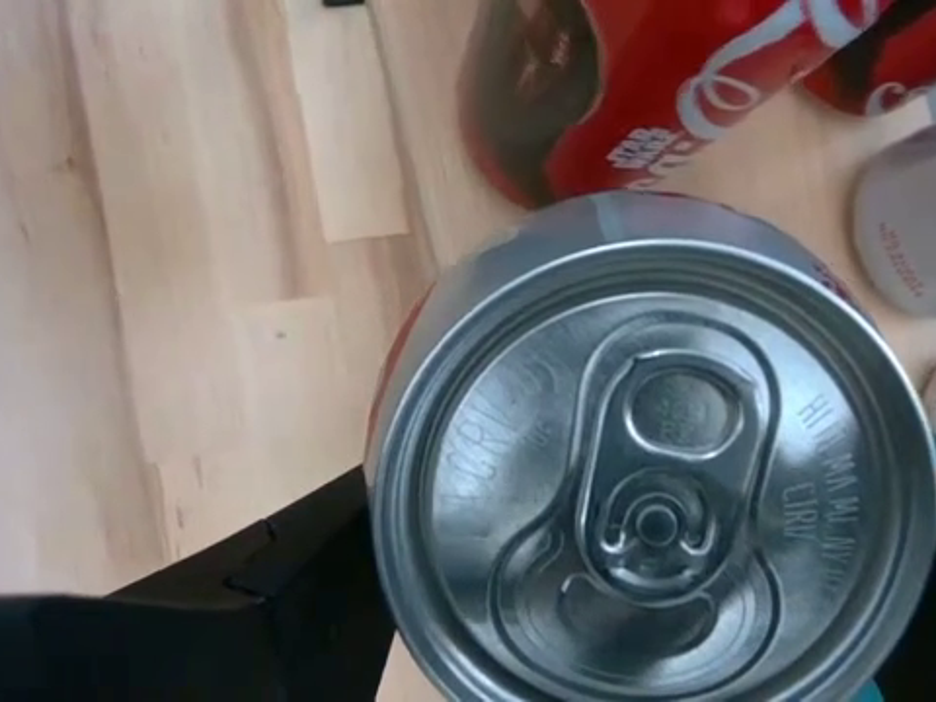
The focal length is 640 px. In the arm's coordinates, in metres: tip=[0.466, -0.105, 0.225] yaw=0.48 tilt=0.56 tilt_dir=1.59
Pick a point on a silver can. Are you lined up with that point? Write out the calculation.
Silver can: at (650, 455)
Spot straight below the gripper: (621, 462)
Offset right in the image ~ -0.011 m (as if seen from straight overhead; perspective puts the point's pixel right of the landing spot)
Offset up in the image ~ 0.002 m
Image right, in the arm's axes = (cos(yaw), sin(yaw)) = (cos(0.48), sin(0.48)) = (0.887, 0.462)
Image up, in the arm's axes = (-sin(yaw), cos(yaw)) = (-0.462, 0.887)
Move = offset right * image right + offset up * image up = -0.011 * (0.887, 0.462) + 0.002 * (-0.462, 0.887) = (-0.011, -0.003) m
New position = tip + move = (0.466, -0.105) + (-0.011, -0.003) = (0.455, -0.108) m
Length of the move = sqrt((-0.011)**2 + (-0.003)**2) = 0.011 m
Lined up (within 0.02 m)? 0.011 < 0.02, so yes
